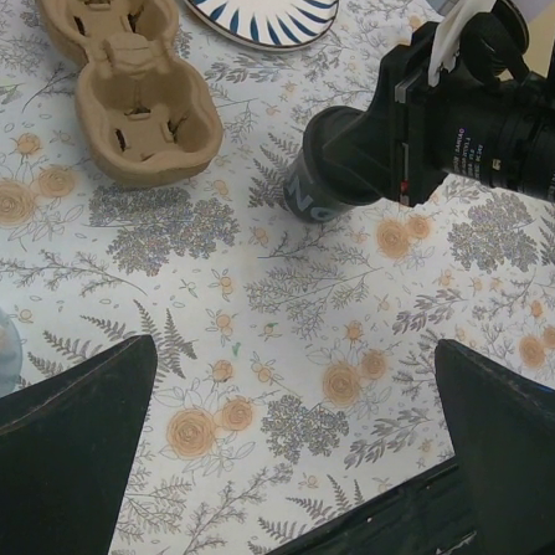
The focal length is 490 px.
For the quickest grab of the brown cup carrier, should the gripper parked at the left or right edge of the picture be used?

Left

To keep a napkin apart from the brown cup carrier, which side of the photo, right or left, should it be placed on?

Right

